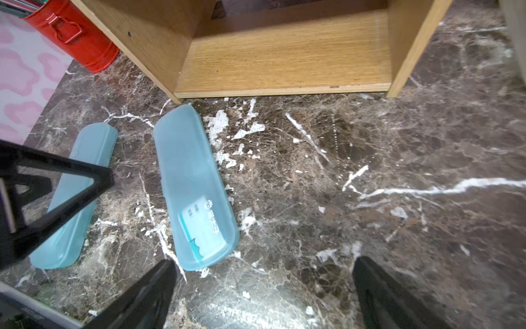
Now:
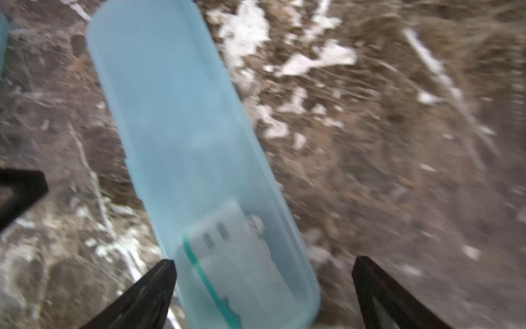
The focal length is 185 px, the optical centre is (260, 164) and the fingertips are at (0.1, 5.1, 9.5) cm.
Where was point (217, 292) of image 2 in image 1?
[190, 236]
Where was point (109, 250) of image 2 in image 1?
[151, 232]
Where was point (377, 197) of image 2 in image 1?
[276, 188]
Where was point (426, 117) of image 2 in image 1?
[296, 149]
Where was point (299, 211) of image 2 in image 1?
[241, 200]
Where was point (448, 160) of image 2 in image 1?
[307, 166]
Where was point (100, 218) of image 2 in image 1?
[148, 216]
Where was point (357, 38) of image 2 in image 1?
[265, 119]
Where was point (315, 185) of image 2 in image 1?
[248, 186]
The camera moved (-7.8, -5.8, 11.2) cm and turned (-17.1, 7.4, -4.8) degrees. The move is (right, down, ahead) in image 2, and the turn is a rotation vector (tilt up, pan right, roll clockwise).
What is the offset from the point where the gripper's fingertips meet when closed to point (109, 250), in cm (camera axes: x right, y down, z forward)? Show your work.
Same point in image 1: (151, 232)
Lens distortion: small
Corrected for the turn = (151, 232) rotated by (17.1, -7.4, 4.8) degrees = (120, 167)
Shift in y = 167 − 250 = -83 px
Pixels from centre = 167 − 164 = 3 px
Depth = (focal length × move down − pixels from centre × move ahead) ÷ shift = (185 × (-5.8) − 3 × 11.2) ÷ (-83) = (-1073 − 33.6) ÷ (-83) = -1106.6 ÷ (-83) = 13.3 cm
Right of the camera ≈ -10.9 cm
Down from the camera ≈ 5.8 cm
Offset = (right, down, depth) − fingertips = (-10.9, 5.8, 13.3) − (0.1, 5.1, 9.5) = (-11.0, 0.7, 3.8) cm
Between the fingers? no
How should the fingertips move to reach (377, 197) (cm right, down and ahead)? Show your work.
Same point in image 1: (276, 188)
Lens distortion: small
Corrected for the turn = (276, 188) rotated by (17.1, -7.4, 4.8) degrees = (252, 133)
Shift in x = 252 − 377 = -125 px
Pixels from centre = 252 − 260 = -8 px
Depth = (focal length × move right − pixels from centre × move ahead) ÷ shift = (185 × (-7.8) − (-8) × 11.2) ÷ (-125) = (-1443 − (-89.6)) ÷ (-125) = -1353.4 ÷ (-125) = 10.8 cm
Right of the camera = (x − centre x) × depth ÷ focal length = (377 − 260) × 10.8 ÷ 185 = 6.8 cm
Down from the camera = (y − centre y) × depth ÷ focal length = (197 − 164) × 10.8 ÷ 185 = 1.9 cm
Offset = (right, down, depth) − fingertips = (6.8, 1.9, 10.8) − (0.1, 5.1, 9.5) = (6.7, -3.2, 1.3) cm
Between the fingers? no
